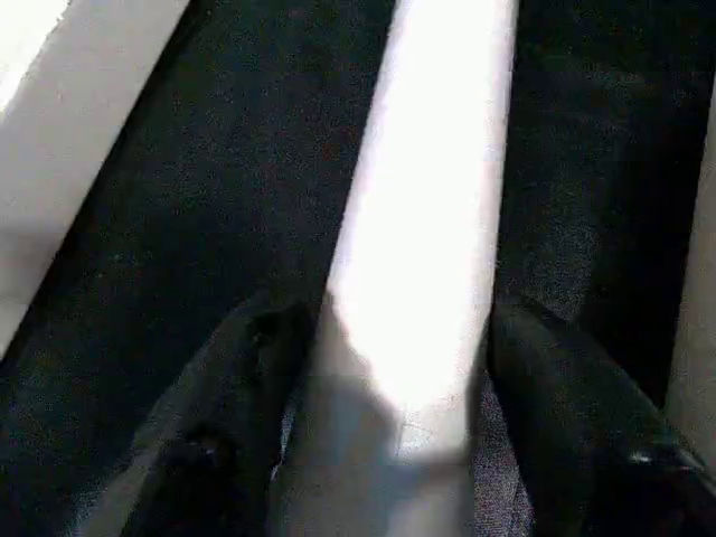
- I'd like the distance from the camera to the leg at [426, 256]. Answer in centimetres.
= 9.9
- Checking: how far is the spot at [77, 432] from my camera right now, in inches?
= 5.9
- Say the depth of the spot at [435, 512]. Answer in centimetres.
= 8.0
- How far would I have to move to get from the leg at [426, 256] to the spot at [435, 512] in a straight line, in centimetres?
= 5.1
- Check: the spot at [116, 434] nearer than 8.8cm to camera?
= no
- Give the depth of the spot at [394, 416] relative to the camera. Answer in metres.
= 0.085
